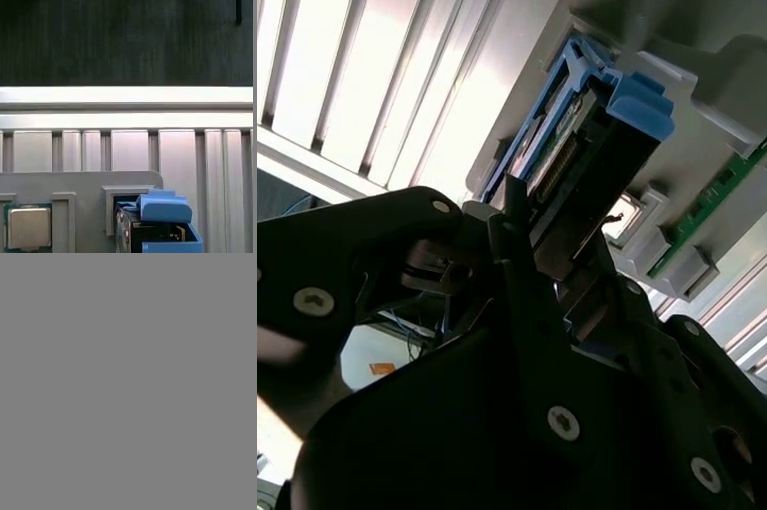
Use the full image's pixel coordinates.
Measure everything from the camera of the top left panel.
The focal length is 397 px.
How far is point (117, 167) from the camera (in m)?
0.325
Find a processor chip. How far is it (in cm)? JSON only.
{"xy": [27, 228], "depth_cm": 29.9}
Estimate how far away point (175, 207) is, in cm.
13.4
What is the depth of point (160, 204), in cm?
13.5
